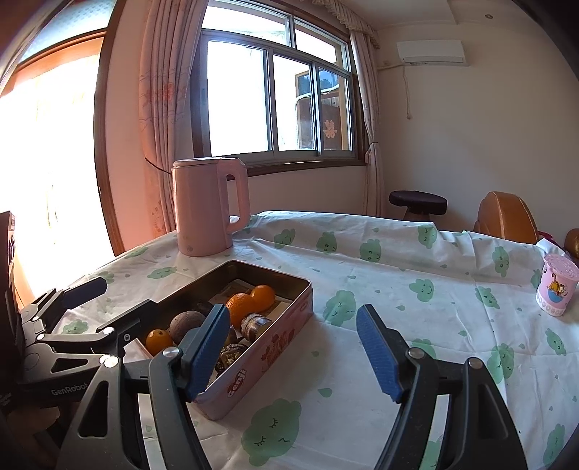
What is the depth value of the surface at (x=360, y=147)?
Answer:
83.6 inches
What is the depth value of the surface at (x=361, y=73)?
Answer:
65.9 inches
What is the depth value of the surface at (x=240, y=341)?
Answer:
9.6 inches
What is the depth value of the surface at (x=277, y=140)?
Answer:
58.2 inches
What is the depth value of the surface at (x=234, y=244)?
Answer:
20.6 inches
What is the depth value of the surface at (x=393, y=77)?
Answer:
69.9 inches
